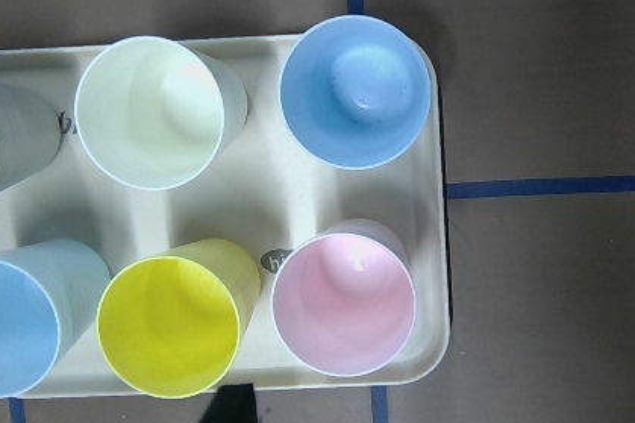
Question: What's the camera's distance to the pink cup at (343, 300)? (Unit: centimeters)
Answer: Roughly 44.1 cm.

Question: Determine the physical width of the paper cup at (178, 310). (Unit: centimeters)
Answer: Roughly 8.2 cm.

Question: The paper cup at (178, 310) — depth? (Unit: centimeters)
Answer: Roughly 42.6 cm.

